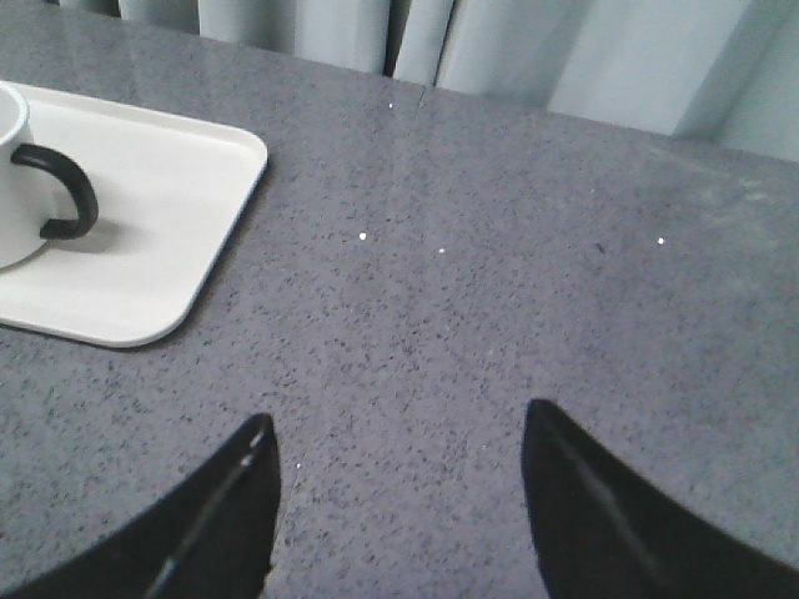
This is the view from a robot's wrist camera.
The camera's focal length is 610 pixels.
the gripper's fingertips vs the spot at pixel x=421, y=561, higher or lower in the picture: higher
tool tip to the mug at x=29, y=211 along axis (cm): 25.8
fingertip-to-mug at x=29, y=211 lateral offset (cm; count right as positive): -22.1
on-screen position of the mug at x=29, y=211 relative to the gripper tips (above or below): above
